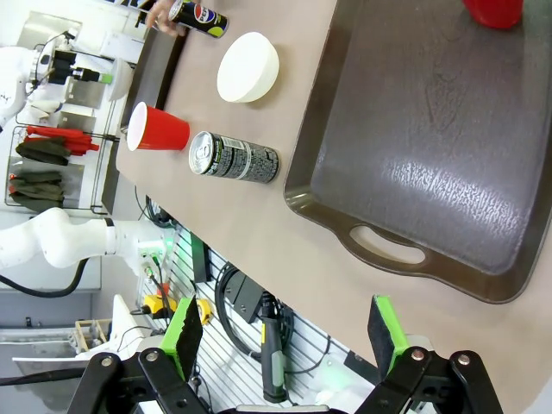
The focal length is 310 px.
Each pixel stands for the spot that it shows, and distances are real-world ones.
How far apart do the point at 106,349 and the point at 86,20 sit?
3.510 m

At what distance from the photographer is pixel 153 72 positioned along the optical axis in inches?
31.13

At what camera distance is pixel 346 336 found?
33.7cm

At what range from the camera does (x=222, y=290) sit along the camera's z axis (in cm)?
71.7

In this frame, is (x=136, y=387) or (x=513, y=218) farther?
(x=513, y=218)

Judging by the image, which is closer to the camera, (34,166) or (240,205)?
(240,205)

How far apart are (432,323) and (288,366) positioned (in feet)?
1.288

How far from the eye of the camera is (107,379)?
0.082 meters

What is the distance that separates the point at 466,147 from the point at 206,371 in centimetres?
83.0

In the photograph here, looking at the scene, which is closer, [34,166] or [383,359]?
[383,359]

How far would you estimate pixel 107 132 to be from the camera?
336.4cm

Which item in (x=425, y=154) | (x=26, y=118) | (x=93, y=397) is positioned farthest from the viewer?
(x=26, y=118)

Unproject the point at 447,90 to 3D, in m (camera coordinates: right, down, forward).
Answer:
(0.167, -0.123, 0.266)

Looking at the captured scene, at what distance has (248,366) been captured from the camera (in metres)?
0.667

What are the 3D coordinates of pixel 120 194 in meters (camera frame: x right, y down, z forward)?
(-1.884, -0.230, 3.362)

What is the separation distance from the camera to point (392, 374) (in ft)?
0.278

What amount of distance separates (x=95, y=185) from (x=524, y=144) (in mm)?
4160

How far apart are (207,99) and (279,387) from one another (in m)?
0.581

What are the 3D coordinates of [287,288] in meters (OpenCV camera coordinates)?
(0.010, 0.098, 0.404)

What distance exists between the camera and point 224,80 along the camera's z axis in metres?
0.450

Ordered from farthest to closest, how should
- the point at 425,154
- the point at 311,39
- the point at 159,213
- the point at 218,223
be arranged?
the point at 159,213, the point at 218,223, the point at 311,39, the point at 425,154

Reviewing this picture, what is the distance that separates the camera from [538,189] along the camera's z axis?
0.204 m

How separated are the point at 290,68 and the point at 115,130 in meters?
3.737
